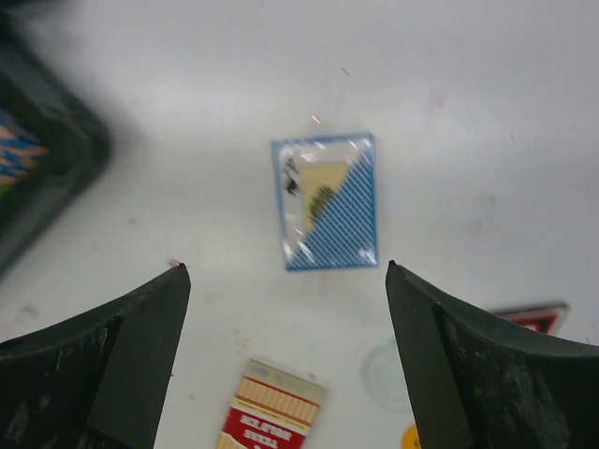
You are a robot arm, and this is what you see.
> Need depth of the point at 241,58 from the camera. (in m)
It's about 0.259 m away.
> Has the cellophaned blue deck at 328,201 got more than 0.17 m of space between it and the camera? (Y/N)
Y
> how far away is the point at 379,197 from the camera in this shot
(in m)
Depth: 0.269 m.
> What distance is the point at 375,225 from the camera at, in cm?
27.1 cm from the camera.
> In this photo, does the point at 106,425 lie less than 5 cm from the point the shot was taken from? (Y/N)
N
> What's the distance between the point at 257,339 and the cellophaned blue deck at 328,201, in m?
I get 0.128 m.
